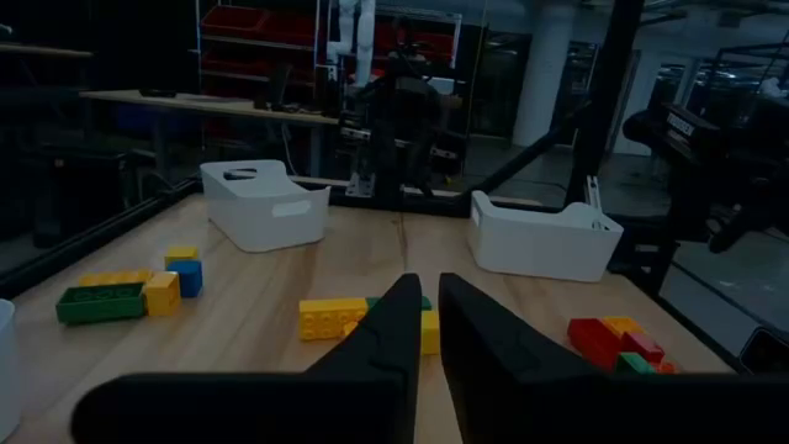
What two moves in the plane perpendicular to the gripper's axis would put the TCP in line with the green block at (105, 302)?
Options: left 28 cm / up 13 cm | left 28 cm / down 13 cm | right 28 cm / down 13 cm | right 28 cm / up 13 cm
Answer: left 28 cm / down 13 cm
From the wrist camera view, how far is the red block at (636, 343) from the fingertips?
Options: 24 cm | 53 cm | 35 cm | 79 cm
Answer: 35 cm
Would the gripper still be short of the green block at (105, 302) after advancing 42 cm in the direction it points?
Options: No | Yes
Answer: No
From the wrist camera, does the blue cube show up left or right of the gripper?
Options: right | left
Answer: left
